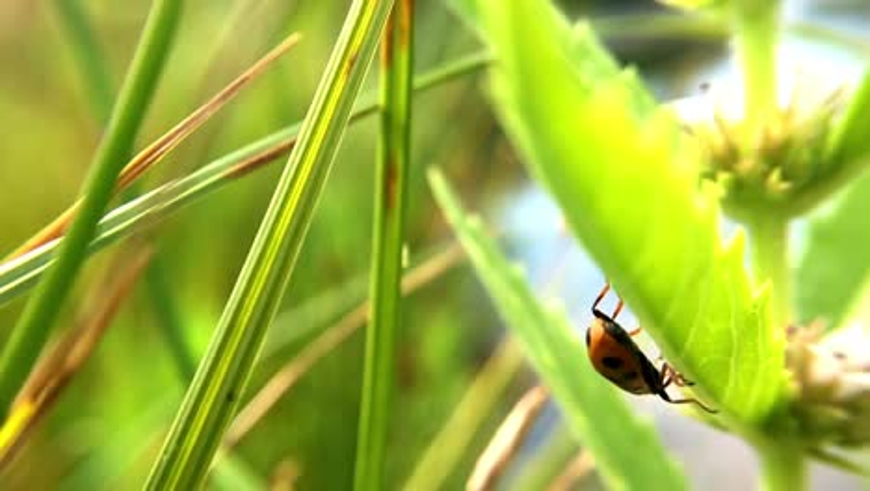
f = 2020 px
Query: I'd like the distance from the camera to the plant stem near 772,263. (in centimetres) Round it.
Result: 13 centimetres
Query: Please compute the straight-line distance between the dry brown grass blade near 166,142 and the plant stem near 772,263. (in centimetres) Round it.
Result: 4 centimetres
Query: What distance is the dry brown grass blade near 166,142 from the camera at, in centimetres? Round it.
Result: 12 centimetres
